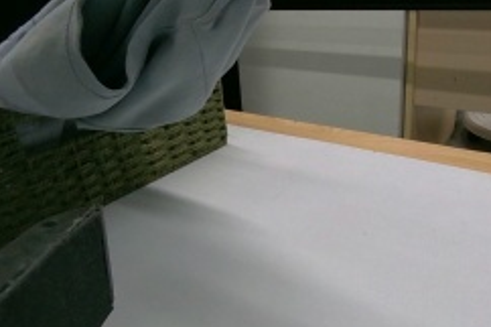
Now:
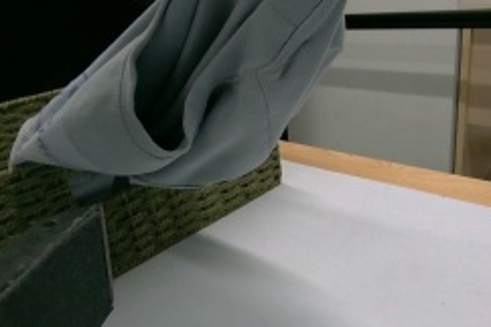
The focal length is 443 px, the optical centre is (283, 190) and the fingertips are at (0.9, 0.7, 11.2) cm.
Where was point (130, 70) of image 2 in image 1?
[77, 15]
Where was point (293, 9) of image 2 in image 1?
out of view
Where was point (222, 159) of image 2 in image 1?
[163, 103]
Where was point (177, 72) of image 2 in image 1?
[121, 22]
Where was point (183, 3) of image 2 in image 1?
out of view
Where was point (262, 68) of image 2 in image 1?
[196, 19]
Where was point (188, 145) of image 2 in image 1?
[131, 85]
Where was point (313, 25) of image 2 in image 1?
out of view
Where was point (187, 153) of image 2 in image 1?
[130, 93]
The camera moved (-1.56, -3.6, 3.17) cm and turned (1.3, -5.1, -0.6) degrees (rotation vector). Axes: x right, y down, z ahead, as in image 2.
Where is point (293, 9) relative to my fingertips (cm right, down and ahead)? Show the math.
In image 1: out of view, so can't triangulate
Depth by eye ~ 20.6 cm
Right of the camera = (x - centre x) * depth / focal length = (293 - 283) * 20.6 / 443 = 0.5 cm
Down from the camera = (y - centre y) * depth / focal length = (9 - 190) * 20.6 / 443 = -8.4 cm
From the fingertips = (right, down, depth) - fingertips = (0.5, -8.4, 20.6) - (0.9, 0.7, 11.2) = (-0.4, -9.1, 9.4) cm
Is that point where the fingertips would close? no
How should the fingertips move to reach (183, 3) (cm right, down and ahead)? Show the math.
In image 1: out of view, so can't triangulate
Depth by eye ~ 21.7 cm
Right of the camera = (x - centre x) * depth / focal length = (183 - 283) * 21.7 / 443 = -4.9 cm
Down from the camera = (y - centre y) * depth / focal length = (3 - 190) * 21.7 / 443 = -9.2 cm
From the fingertips = (right, down, depth) - fingertips = (-4.9, -9.2, 21.7) - (0.9, 0.7, 11.2) = (-5.8, -9.9, 10.5) cm
Is that point where the fingertips would close? no
